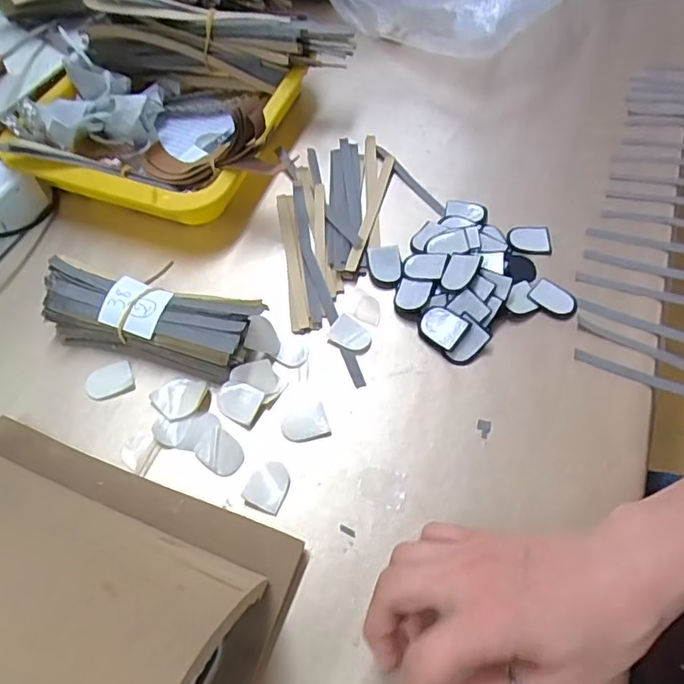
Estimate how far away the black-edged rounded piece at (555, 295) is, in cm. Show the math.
Opposite edges: (531, 286), (575, 312)
Real size ≈ 3.8 cm
Size in pixels = sqrt((575 - 531)^2 + (312 - 286)^2) = 51 px
Focal length ≈ 550 px
Depth = focal length * real size / size in pixels = 550 * 3.8 / 51 = 41.0 cm
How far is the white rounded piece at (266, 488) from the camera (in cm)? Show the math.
Opposite edges: (280, 462), (256, 509)
Real size ≈ 3.2 cm
Size in pixels = sqrt((280 - 256)^2 + (509 - 462)^2) = 53 px
Depth = focal length * real size / size in pixels = 550 * 3.2 / 53 = 33.2 cm
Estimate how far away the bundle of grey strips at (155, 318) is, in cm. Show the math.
Opposite edges: (42, 306), (249, 351)
Real size ≈ 14.3 cm
Size in pixels = sqrt((249 - 42)^2 + (351 - 306)^2) = 212 px
Depth = focal length * real size / size in pixels = 550 * 14.3 / 212 = 37.1 cm
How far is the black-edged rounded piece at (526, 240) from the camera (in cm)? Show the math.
Opposite edges: (506, 240), (551, 240)
Real size ≈ 3.6 cm
Size in pixels = 551 - 506 = 45 px
Depth = focal length * real size / size in pixels = 550 * 3.6 / 45 = 44.0 cm
